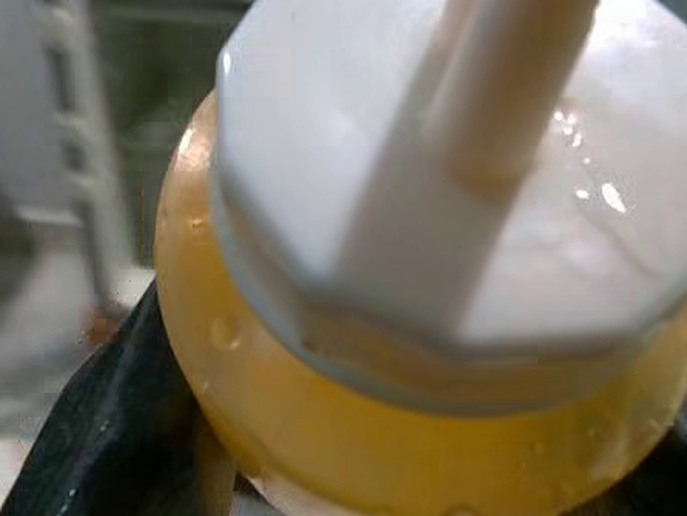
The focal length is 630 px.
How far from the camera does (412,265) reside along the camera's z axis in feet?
0.179

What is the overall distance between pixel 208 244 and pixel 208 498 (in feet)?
0.089

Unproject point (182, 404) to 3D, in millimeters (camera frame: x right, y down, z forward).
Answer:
(-16, 14, 62)

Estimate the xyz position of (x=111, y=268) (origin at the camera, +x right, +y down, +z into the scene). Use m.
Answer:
(-0.297, 0.013, 0.807)

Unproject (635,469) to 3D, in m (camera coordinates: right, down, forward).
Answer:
(0.029, 0.021, 0.064)

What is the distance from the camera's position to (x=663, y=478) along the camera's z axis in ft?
0.206

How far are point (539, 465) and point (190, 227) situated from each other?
0.040m

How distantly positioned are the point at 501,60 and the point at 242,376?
0.037 metres

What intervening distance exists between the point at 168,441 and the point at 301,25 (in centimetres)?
4.0

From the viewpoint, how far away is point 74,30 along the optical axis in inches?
26.66

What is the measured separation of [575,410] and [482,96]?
0.031 meters

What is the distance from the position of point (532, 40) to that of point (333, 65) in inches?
0.69

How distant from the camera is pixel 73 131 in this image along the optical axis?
0.713 metres

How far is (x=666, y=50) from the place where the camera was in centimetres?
6.0

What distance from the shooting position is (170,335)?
2.46 inches

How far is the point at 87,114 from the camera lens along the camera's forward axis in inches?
28.48

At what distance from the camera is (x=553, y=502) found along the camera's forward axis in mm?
59

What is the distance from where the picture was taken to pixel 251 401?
0.059 metres
